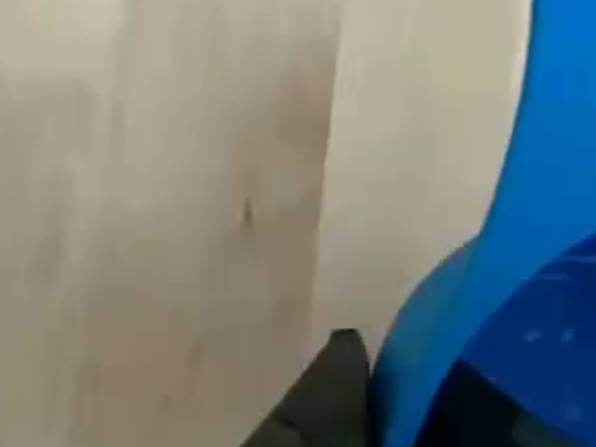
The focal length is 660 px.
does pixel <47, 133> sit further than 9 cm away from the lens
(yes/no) Yes.
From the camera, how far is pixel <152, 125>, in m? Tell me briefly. From where the picture was taken, pixel <152, 125> is about 0.147 m away.
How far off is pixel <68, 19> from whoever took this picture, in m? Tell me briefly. Pixel <68, 19> is at a depth of 0.143 m.
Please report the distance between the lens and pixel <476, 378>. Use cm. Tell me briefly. From the lens, pixel <476, 378> is about 8.5 cm away.
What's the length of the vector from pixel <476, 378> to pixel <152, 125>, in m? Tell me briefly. Taking depth into account, pixel <476, 378> and pixel <152, 125> are 0.093 m apart.
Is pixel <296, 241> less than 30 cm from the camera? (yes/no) Yes.
